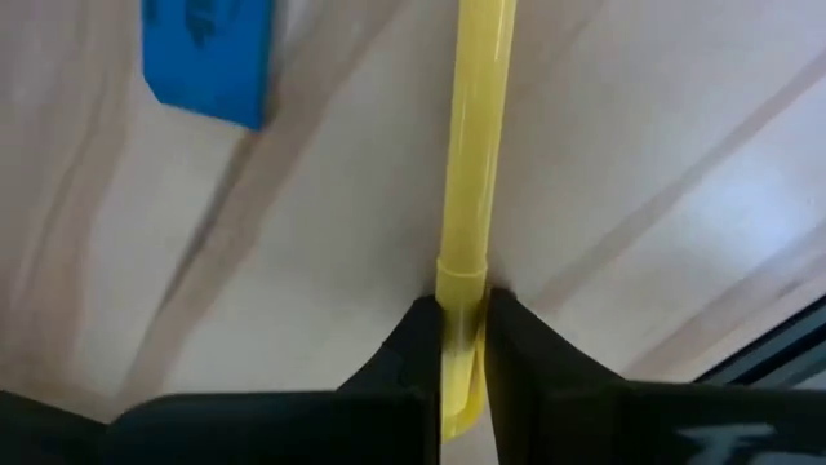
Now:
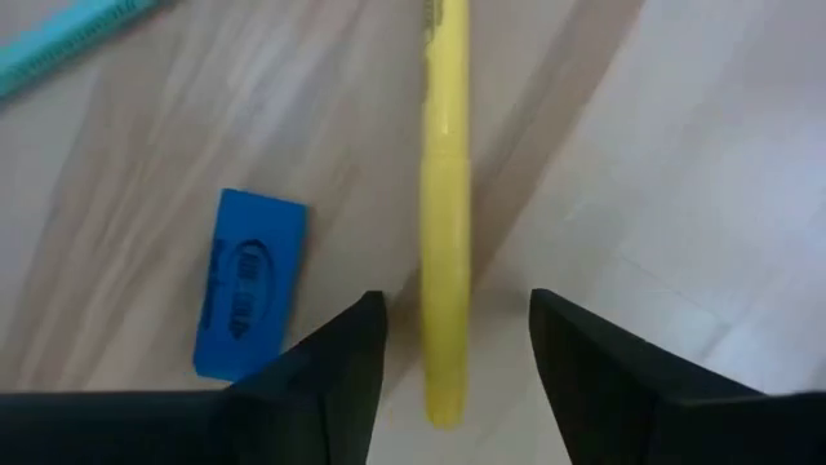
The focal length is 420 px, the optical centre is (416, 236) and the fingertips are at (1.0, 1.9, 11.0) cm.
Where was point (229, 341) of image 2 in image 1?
[186, 44]
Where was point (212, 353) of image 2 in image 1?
[164, 59]
